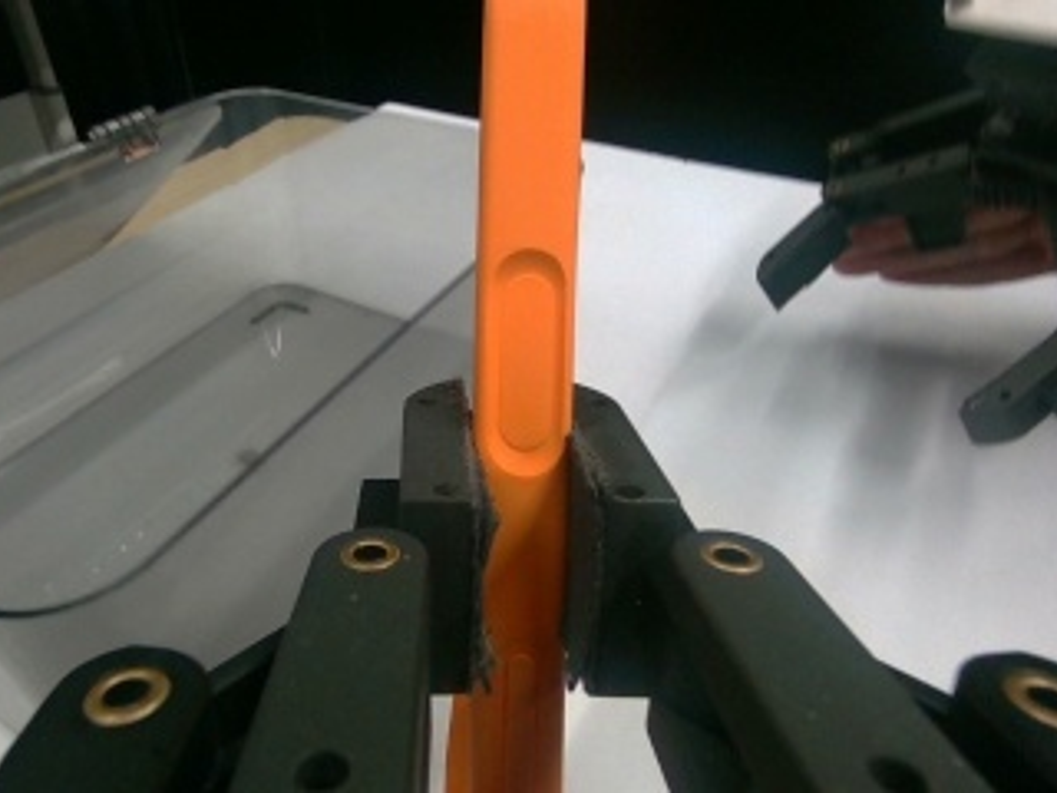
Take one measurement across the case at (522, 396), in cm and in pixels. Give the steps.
Actual size ≈ 1.3 cm
Opposite edges: (472, 395), (571, 398)
Apparent size = √((571 - 472)² + (398 - 395)²) = 99 px
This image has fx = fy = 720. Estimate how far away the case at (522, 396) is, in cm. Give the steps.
Depth = focal length × actual size / apparent size = 720 × 1.3 / 99 = 9.5 cm
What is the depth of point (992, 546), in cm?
24.9
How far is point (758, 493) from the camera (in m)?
0.27
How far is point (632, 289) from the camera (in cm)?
37.7
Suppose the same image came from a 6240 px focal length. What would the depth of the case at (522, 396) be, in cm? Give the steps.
Depth = focal length × actual size / apparent size = 6240 × 1.3 / 99 = 81.9 cm
